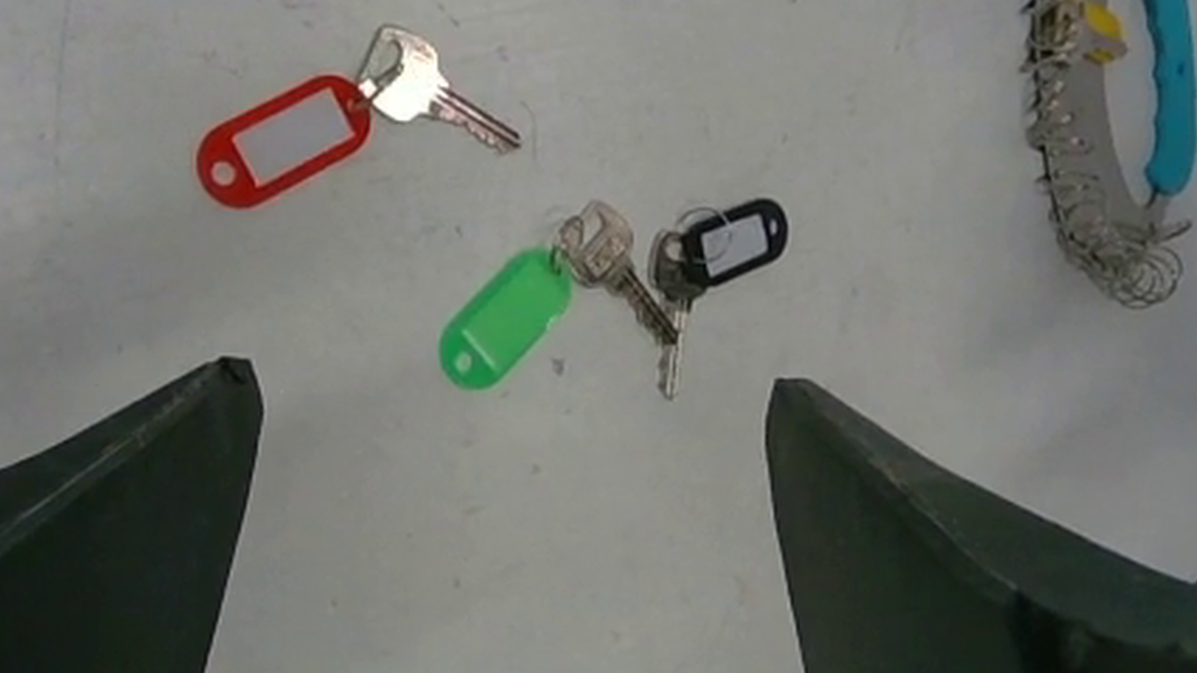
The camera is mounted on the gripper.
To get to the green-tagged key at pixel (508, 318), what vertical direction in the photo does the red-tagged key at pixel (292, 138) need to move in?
Down.

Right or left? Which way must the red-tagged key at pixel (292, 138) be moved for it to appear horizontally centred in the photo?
Right.

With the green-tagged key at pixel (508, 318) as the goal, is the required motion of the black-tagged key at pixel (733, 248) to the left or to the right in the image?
Left.

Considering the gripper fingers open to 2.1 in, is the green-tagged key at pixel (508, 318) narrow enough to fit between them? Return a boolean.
True

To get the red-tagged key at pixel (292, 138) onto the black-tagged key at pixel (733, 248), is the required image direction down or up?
Down.

